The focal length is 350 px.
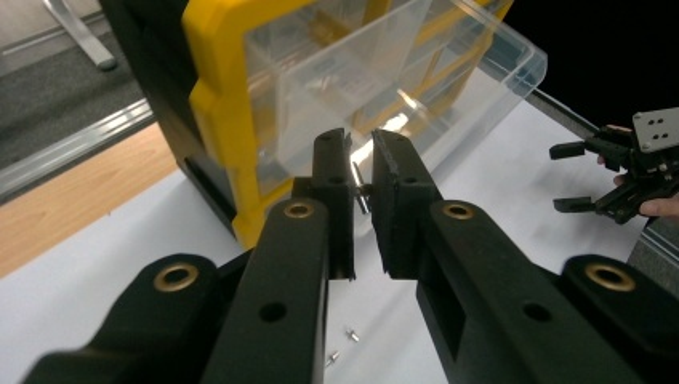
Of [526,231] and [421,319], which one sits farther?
[526,231]

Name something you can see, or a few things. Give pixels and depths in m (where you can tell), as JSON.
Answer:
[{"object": "small metal screw", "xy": [361, 191]}, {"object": "wooden strip", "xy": [71, 199], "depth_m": 0.429}]

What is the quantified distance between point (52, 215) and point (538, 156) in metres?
0.679

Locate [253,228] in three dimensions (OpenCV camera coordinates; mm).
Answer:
(-77, 32, 312)

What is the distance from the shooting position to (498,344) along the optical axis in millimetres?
51

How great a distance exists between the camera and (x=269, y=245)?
6.9 cm

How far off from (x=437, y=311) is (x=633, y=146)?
1.538 feet

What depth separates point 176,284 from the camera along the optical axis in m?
0.062

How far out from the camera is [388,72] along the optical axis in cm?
22.4

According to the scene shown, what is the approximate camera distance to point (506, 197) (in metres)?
0.497

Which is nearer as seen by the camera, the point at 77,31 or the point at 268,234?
the point at 268,234

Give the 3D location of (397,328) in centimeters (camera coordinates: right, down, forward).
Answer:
(6.5, 15.3, 38.9)

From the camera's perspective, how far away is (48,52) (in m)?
1.379

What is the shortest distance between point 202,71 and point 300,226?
0.374 ft

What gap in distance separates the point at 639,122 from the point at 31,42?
1939mm

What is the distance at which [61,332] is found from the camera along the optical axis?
341 mm

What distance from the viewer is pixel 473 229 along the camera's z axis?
0.241 feet

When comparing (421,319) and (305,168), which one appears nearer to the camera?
(305,168)
